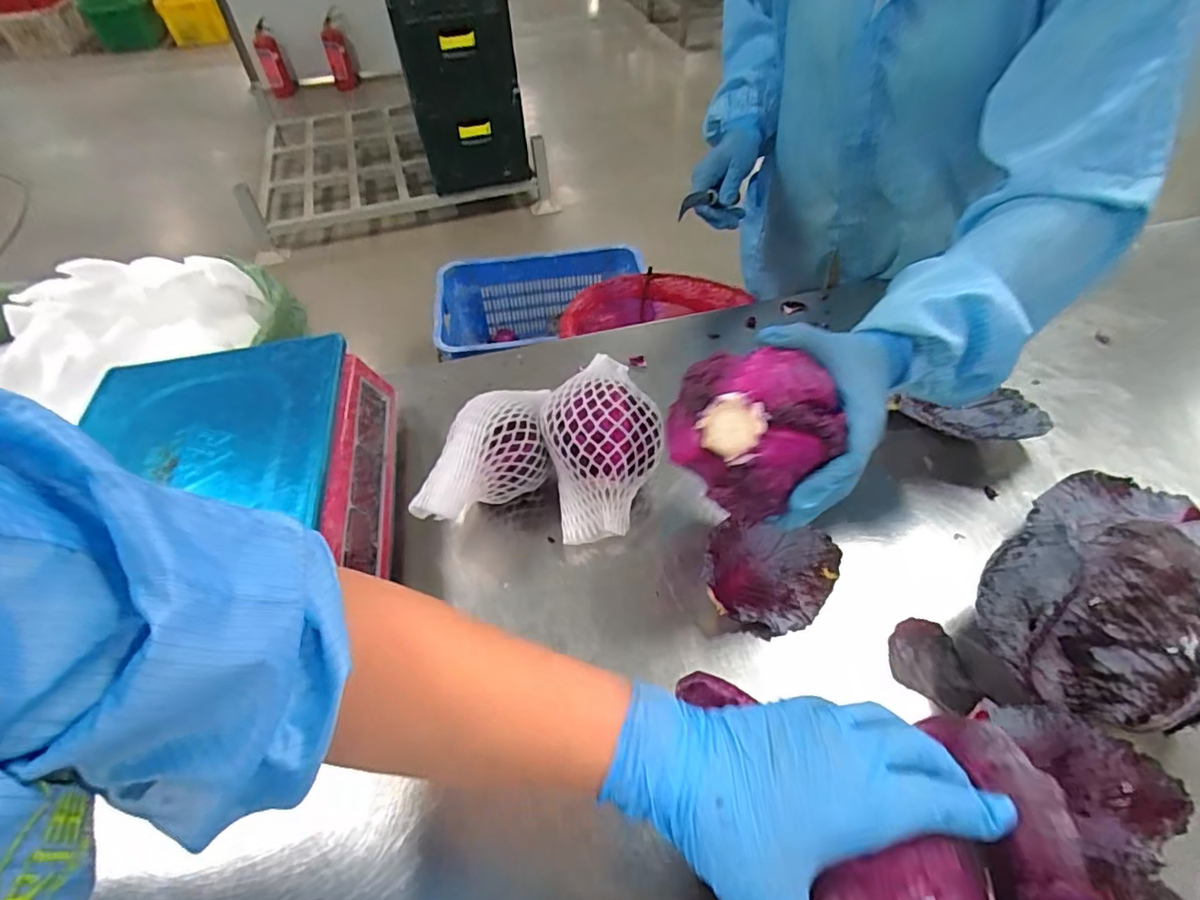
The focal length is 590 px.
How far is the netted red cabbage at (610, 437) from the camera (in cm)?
55.0
